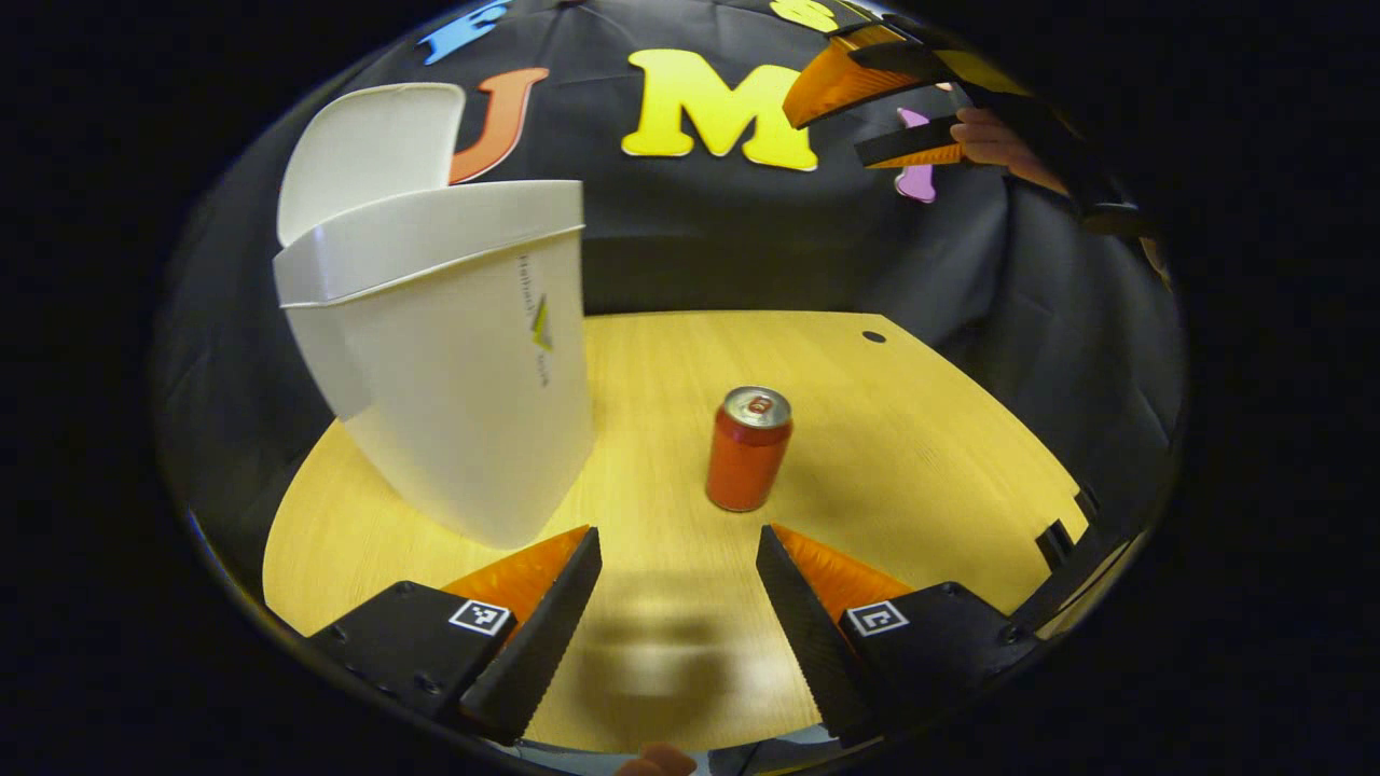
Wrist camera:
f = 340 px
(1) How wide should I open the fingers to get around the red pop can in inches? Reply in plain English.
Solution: Just about 2.2 inches.
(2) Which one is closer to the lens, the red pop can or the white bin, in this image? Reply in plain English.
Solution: The white bin is nearer the lens.
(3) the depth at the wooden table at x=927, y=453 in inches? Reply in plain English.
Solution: The wooden table sits about 14.0 inches away.
